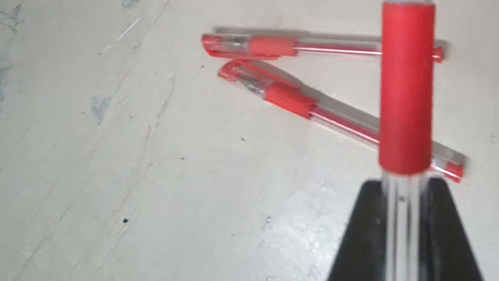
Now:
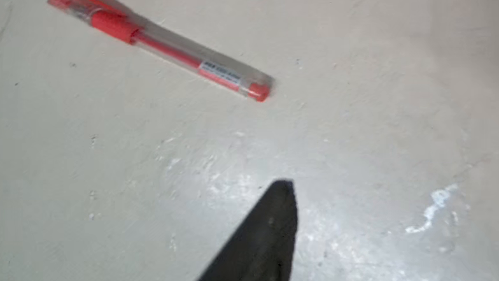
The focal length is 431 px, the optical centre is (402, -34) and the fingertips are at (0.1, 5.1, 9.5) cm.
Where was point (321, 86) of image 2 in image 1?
out of view
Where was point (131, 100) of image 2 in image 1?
[307, 177]
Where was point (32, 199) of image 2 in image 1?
out of view
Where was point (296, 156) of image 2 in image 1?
out of view
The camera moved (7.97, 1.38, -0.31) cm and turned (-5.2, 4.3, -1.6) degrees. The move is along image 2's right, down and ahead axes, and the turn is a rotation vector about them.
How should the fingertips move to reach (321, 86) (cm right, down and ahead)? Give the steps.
Same point in image 1: out of view, so can't triangulate
Estimated depth ≈ 21.5 cm
Right of the camera ≈ -4.1 cm
Down from the camera ≈ 5.6 cm
Offset = (right, down, depth) − fingertips = (-4.1, 5.6, 21.5) − (0.1, 5.1, 9.5) = (-4.2, 0.5, 12.0) cm
Between the fingers? no
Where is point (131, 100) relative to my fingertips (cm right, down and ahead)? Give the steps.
Same point in image 1: (307, 177)
Lens distortion: small
With the camera's turn undone = (307, 177) rotated by (5.2, -4.3, 1.6) degrees = (272, 131)
Parallax in x = 272 − 131 = 141 px
Pixels from centre = 272 − 402 = -130 px
Depth = (focal length × move right − pixels from centre × move ahead) ÷ parallax = (431 × 7.97 − (-130) × (-0.31)) ÷ 141 = (3435.07 − 40.3) ÷ 141 = 3394.77 ÷ 141 = 24.1 cm
Right of the camera ≈ -15.2 cm
Down from the camera ≈ 7.0 cm
Offset = (right, down, depth) − fingertips = (-15.2, 7.0, 24.1) − (0.1, 5.1, 9.5) = (-15.3, 1.9, 14.6) cm
Between the fingers? no
